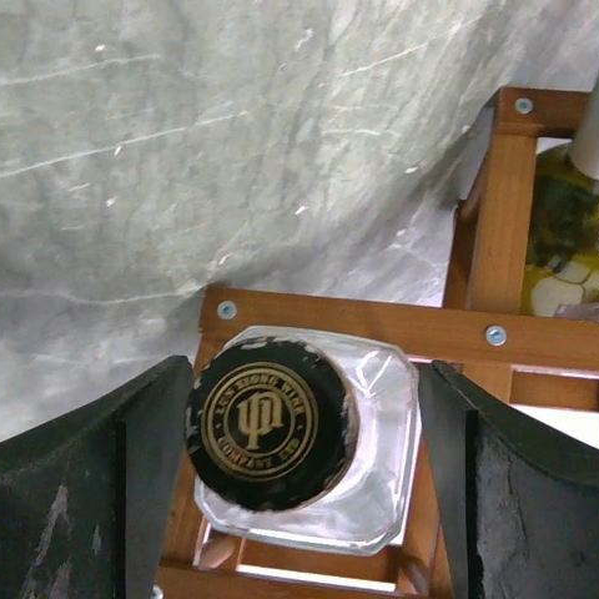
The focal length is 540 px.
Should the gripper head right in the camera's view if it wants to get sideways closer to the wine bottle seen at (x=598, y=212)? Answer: yes
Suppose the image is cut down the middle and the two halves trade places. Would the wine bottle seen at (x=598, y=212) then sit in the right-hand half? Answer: no
